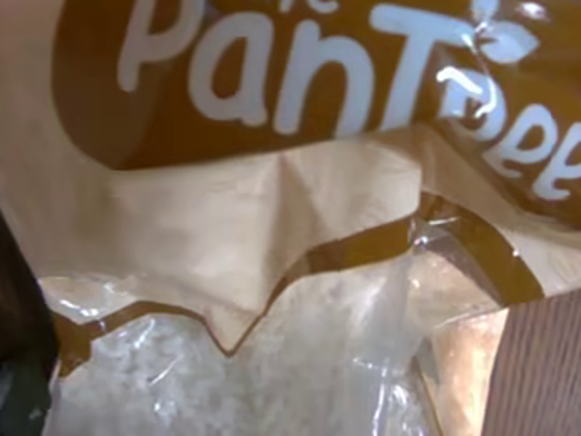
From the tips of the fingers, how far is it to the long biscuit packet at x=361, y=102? ~2 in
